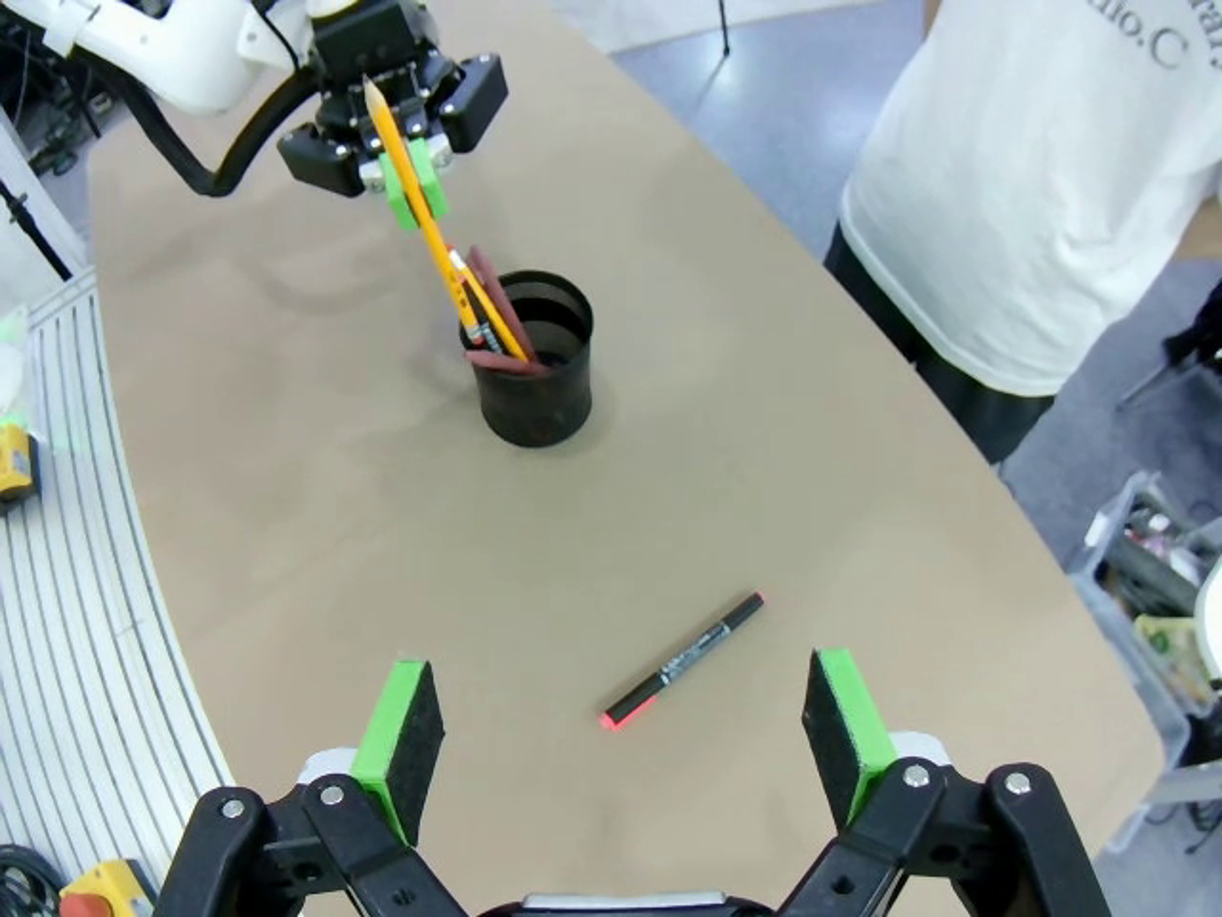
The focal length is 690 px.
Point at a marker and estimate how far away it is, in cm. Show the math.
Location: (642, 696)
Edges: (604, 727), (762, 598)
Span in pixels = sqrt((762 - 604)^2 + (727 - 598)^2) = 204 px
Physical span ≈ 13.3 cm
Distance = focal length * physical span / span in pixels = 690 * 13.3 / 204 = 45.0 cm
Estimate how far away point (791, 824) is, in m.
0.397
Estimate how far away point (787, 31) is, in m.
2.306
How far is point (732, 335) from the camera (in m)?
0.535
